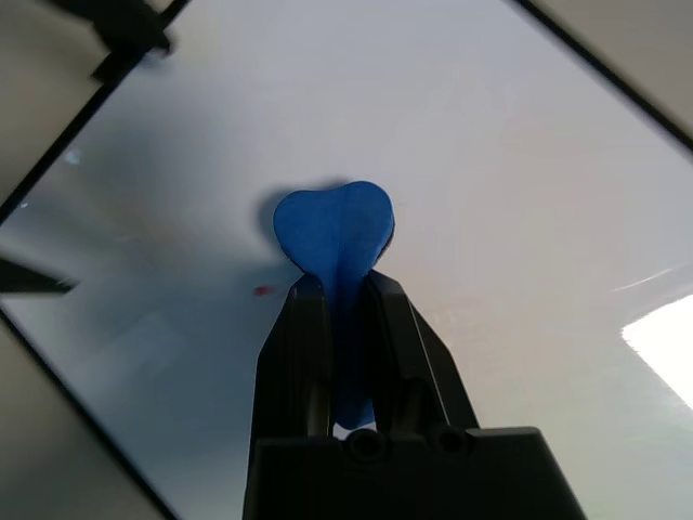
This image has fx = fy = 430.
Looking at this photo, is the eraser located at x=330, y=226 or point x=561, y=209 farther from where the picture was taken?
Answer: Point x=561, y=209
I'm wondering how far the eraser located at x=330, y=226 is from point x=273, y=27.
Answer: 3.9 inches
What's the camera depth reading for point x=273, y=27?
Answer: 7.1 inches
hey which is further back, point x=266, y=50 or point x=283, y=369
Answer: Point x=266, y=50
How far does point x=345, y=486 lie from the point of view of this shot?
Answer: 2.5 inches
